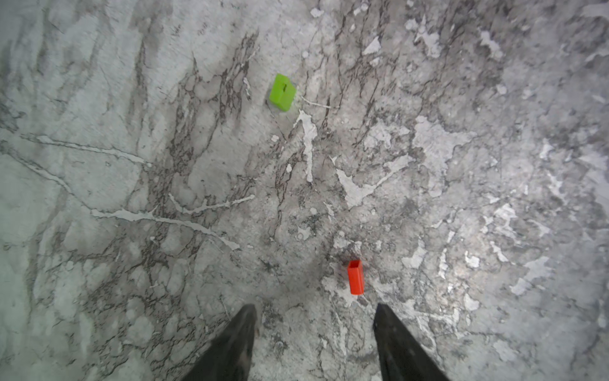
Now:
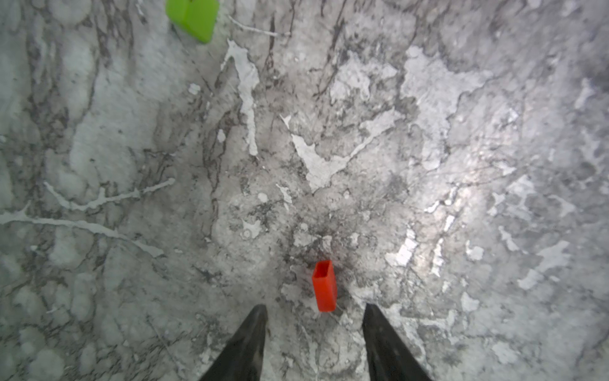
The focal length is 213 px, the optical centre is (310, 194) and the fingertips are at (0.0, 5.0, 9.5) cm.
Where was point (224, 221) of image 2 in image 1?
[284, 226]
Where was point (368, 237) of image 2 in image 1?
[388, 243]
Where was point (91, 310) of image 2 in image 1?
[181, 288]
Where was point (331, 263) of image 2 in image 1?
[360, 262]
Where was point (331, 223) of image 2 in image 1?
[362, 232]
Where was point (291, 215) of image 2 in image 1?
[332, 224]
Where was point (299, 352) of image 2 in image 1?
[332, 335]
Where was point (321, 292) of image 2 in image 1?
[353, 284]
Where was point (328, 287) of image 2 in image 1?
[358, 281]
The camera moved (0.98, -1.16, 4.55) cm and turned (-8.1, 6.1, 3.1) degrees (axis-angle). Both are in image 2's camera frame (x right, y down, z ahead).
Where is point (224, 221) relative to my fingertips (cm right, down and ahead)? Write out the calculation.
In image 1: (284, 226)
Lens distortion: small
Without the rotation = (284, 226) rotated by (8.1, -6.1, -3.1) degrees = (262, 198)
Shift in x = 262 - 224 = 38 px
Pixels from centre = 262 - 310 = -48 px
Depth = (focal length × move right - pixels from centre × move ahead) / shift = (213 × 0.98 - (-48) × 4.55) / 38 = (208.74 - (-218.4)) / 38 = 427.14 / 38 = 11.2 cm
Right of the camera = (x - centre x) × depth / focal length = (224 - 310) × 11.2 / 213 = -4.5 cm
Down from the camera = (y - centre y) × depth / focal length = (221 - 194) × 11.2 / 213 = 1.4 cm
Offset = (right, down, depth) - fingertips = (-4.5, 1.4, 11.2) - (0.0, 5.0, 9.5) = (-4.5, -3.6, 1.7) cm
Between the fingers? no
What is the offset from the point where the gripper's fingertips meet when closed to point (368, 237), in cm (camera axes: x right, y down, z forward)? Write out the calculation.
In image 1: (388, 243)
Lens distortion: small
Without the rotation = (388, 243) rotated by (8.1, -6.1, -3.1) degrees = (363, 208)
Shift in y = 208 - 237 = -29 px
Pixels from centre = 208 - 194 = 14 px
Depth = (focal length × move down - pixels from centre × move ahead) / shift = (213 × (-1.16) - 14 × 4.55) / (-29) = (-247.08 - 63.7) / (-29) = -310.78 / (-29) = 10.7 cm
Right of the camera ≈ 2.9 cm
Down from the camera ≈ 2.0 cm
Offset = (right, down, depth) - fingertips = (2.9, 2.0, 10.7) - (0.0, 5.0, 9.5) = (2.9, -3.0, 1.2) cm
Between the fingers? no
